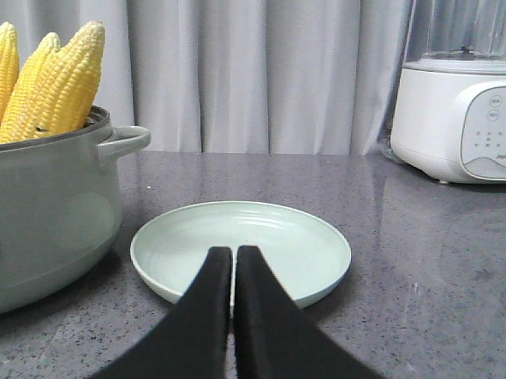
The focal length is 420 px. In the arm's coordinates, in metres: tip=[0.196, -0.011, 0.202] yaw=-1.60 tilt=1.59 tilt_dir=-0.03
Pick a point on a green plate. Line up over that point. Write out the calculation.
Green plate: pixel (287, 236)
Spot straight below the gripper: below the picture
Gap right in the picture: about 0.057 m
Gap up in the picture: about 0.281 m
Picture right, in the arm's axes = (cos(yaw), sin(yaw)) = (cos(-1.60), sin(-1.60)) = (-0.029, -1.000)
Picture up, in the arm's axes = (-sin(yaw), cos(yaw)) = (1.000, -0.029)
Move = gap right * picture right + gap up * picture up = 0.057 * (-0.029, -1.000) + 0.281 * (1.000, -0.029) = (0.279, -0.065) m
New position = tip + move = (0.196, -0.011) + (0.279, -0.065) = (0.475, -0.076) m
Distance to move = sqrt(0.279^2 + (-0.065)^2) = 0.286 m
Lined up before the move (within 0.02 m)? 0.286 >= 0.02, so no
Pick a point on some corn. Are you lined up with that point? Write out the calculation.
Corn: pixel (56, 83)
Spot straight below the gripper: below the picture
Gap right in the picture: about -0.134 m
Gap up in the picture: about 0.221 m
Picture right, in the arm's axes = (cos(yaw), sin(yaw)) = (cos(-1.60), sin(-1.60)) = (-0.029, -1.000)
Picture up, in the arm's axes = (-sin(yaw), cos(yaw)) = (1.000, -0.029)
Move = gap right * picture right + gap up * picture up = -0.134 * (-0.029, -1.000) + 0.221 * (1.000, -0.029) = (0.225, 0.128) m
New position = tip + move = (0.196, -0.011) + (0.225, 0.128) = (0.421, 0.117) m
Distance to move = sqrt(0.225^2 + 0.128^2) = 0.259 m
Lined up (within 0.02 m)? 0.259 >= 0.02, so no
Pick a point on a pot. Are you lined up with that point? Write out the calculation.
Pot: pixel (38, 227)
Spot straight below the gripper: below the picture
Gap right in the picture: about -0.135 m
Gap up in the picture: about 0.165 m
Picture right, in the arm's axes = (cos(yaw), sin(yaw)) = (cos(-1.60), sin(-1.60)) = (-0.029, -1.000)
Picture up, in the arm's axes = (-sin(yaw), cos(yaw)) = (1.000, -0.029)
Move = gap right * picture right + gap up * picture up = -0.135 * (-0.029, -1.000) + 0.165 * (1.000, -0.029) = (0.169, 0.130) m
New position = tip + move = (0.196, -0.011) + (0.169, 0.130) = (0.365, 0.119) m
Distance to move = sqrt(0.169^2 + 0.130^2) = 0.213 m
Lined up (within 0.02 m)? 0.213 >= 0.02, so no
